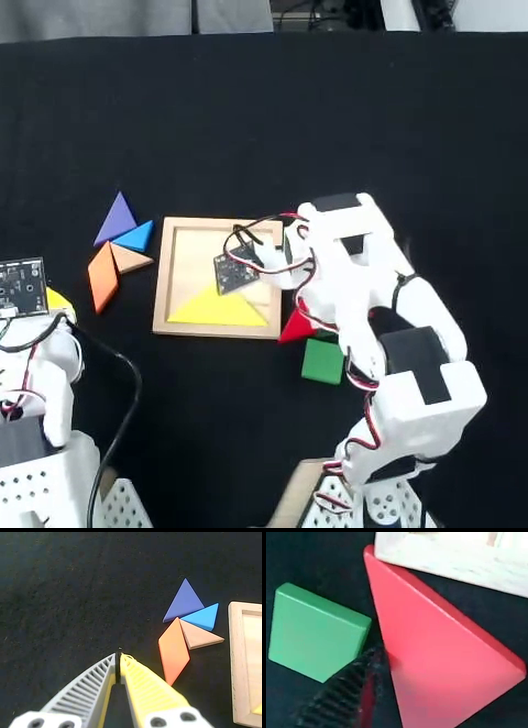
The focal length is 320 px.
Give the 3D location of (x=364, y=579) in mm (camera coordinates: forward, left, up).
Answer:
(117, 12, 19)

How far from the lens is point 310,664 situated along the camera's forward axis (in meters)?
0.136

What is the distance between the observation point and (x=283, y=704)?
0.163 meters

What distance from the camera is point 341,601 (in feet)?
0.406

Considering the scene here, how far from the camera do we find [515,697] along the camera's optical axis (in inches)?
5.02

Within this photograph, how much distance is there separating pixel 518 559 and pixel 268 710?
14.2 cm

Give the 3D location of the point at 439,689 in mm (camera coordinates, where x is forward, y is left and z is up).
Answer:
(126, -17, -24)

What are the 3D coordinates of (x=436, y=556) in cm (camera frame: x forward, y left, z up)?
(10.1, -1.3, 2.4)

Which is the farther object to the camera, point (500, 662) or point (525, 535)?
point (500, 662)

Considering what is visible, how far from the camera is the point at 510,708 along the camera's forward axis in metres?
0.131

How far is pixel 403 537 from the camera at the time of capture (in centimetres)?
10.0

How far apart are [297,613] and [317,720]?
47 mm

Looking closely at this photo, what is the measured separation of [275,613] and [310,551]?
2.9 centimetres

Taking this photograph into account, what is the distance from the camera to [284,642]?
13.3 cm

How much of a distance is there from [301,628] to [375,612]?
30mm

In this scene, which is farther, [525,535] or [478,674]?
[478,674]

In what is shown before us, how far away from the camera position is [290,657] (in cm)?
13.7

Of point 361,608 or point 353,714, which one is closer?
point 353,714

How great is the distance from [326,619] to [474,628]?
0.055 metres

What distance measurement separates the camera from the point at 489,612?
0.363 feet

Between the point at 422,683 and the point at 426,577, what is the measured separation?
0.139ft
